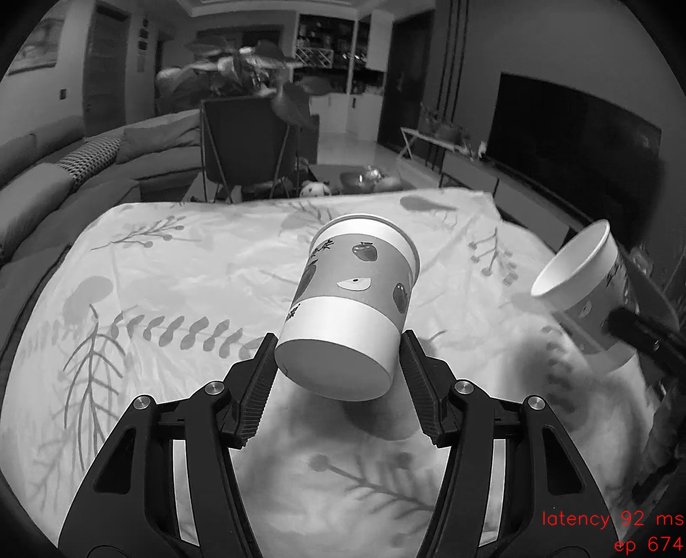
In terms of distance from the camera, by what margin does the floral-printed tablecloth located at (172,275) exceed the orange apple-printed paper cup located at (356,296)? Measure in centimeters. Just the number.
9.3
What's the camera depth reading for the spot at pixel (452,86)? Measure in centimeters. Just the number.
211.7
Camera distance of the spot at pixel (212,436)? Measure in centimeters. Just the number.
5.1
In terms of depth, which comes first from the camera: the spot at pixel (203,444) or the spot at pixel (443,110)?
spot at pixel (203,444)
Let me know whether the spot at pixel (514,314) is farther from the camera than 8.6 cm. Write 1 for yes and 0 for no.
1
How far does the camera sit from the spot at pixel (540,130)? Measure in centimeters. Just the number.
124.6
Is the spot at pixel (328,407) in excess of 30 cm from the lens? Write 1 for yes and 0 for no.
0
